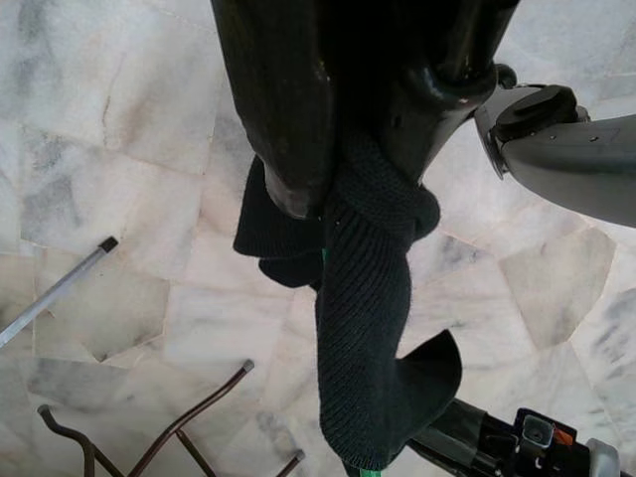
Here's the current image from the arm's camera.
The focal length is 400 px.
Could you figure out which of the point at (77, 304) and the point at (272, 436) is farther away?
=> It's the point at (272, 436).
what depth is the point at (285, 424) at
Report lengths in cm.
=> The depth is 119.4 centimeters.
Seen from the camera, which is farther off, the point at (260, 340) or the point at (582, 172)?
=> The point at (260, 340), I'd say.
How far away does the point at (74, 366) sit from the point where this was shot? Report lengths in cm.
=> Roughly 105.0 centimeters.
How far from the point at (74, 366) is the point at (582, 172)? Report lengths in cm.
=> Approximately 120.4 centimeters.
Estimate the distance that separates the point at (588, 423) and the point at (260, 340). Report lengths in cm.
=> I'd say 105.4 centimeters.
